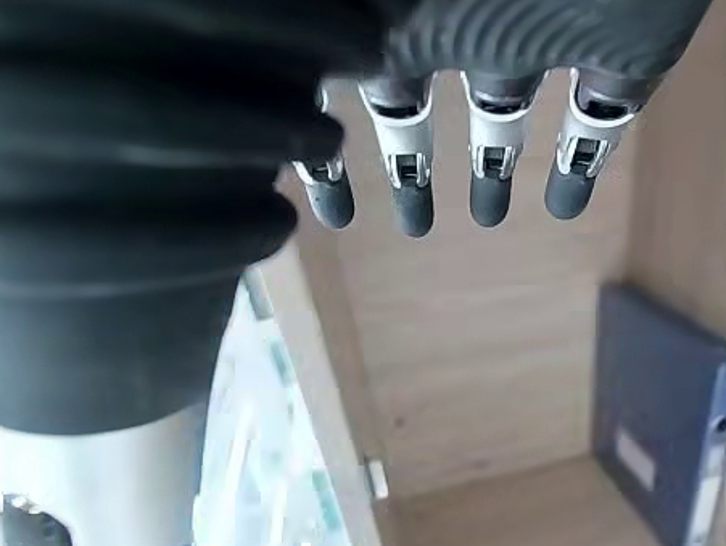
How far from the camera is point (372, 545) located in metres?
0.272

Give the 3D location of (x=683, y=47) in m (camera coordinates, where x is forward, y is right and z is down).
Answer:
(0.091, 0.056, -0.039)

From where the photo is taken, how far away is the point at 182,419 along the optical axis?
107 mm

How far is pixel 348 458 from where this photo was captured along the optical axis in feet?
0.820

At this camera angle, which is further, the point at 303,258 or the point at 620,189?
the point at 620,189

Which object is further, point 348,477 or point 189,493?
point 348,477

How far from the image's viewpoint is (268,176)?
71 millimetres

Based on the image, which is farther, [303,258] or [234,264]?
[303,258]

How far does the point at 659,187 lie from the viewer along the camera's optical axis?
1.809 ft

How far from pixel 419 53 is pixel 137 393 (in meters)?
0.074

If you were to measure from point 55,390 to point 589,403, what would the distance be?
74.6 cm

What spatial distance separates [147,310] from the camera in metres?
0.077

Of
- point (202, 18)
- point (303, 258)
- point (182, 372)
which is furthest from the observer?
point (303, 258)

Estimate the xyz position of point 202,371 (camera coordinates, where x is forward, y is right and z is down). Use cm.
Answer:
(10.2, -3.2, 2.0)

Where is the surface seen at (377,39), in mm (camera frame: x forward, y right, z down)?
(72, 2, -31)

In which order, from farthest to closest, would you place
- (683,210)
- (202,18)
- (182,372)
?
(683,210) → (182,372) → (202,18)

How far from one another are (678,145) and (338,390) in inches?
18.41

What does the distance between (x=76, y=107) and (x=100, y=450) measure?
0.238ft

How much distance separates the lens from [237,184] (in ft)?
0.219

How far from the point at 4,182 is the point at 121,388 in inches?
1.71

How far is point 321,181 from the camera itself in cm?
17.6

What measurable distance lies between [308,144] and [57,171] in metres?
0.031

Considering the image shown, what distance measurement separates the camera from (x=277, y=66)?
0.206 ft
